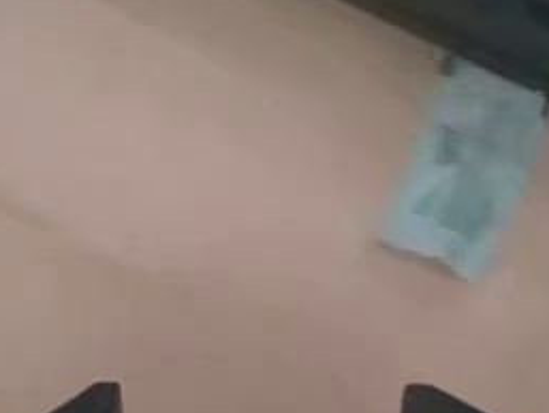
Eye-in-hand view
Operator: Determine the length of the sachet @ (466, 193). Roughly is fine. Don't use digits.
Robot: two inches
Operator: The sachet @ (466, 193) less wide than 0.8 inches?
Robot: no
